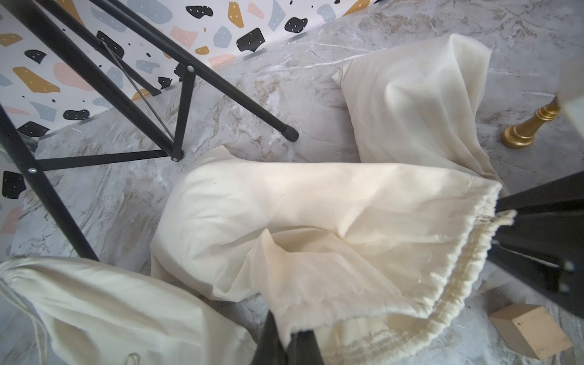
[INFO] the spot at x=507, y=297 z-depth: 206 millimetres.
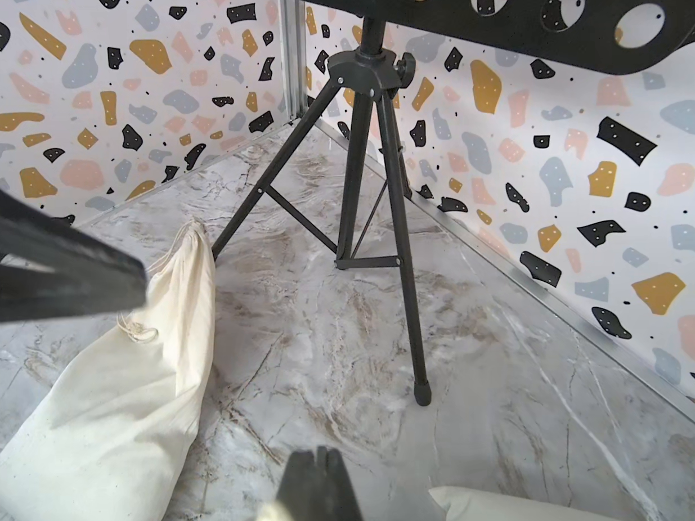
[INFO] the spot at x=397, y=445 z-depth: 405 millimetres.
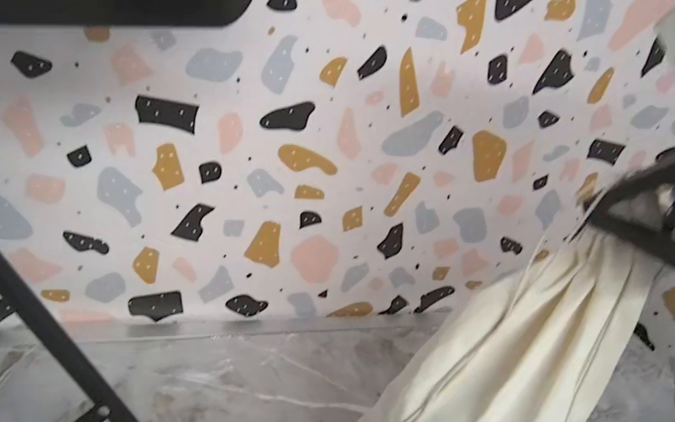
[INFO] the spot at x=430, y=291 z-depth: 731 millimetres.
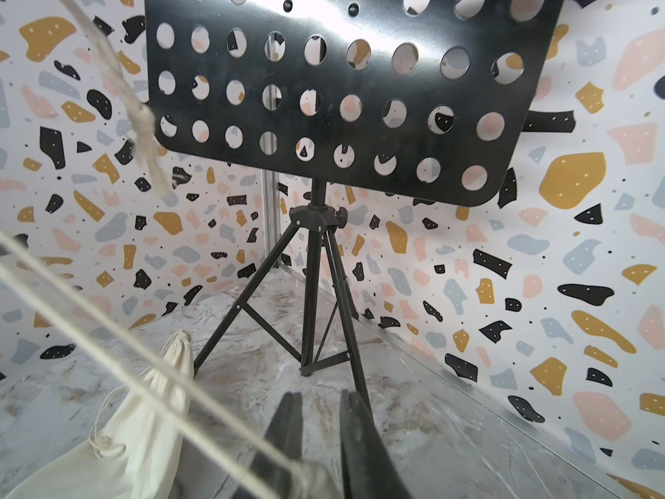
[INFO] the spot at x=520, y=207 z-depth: 390 millimetres.
